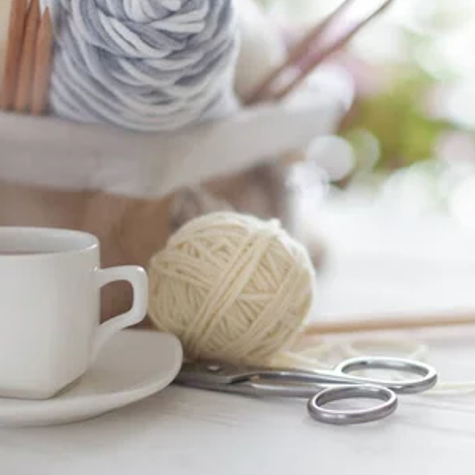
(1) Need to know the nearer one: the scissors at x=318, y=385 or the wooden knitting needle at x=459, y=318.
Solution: scissors
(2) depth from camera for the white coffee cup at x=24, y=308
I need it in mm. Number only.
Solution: 632
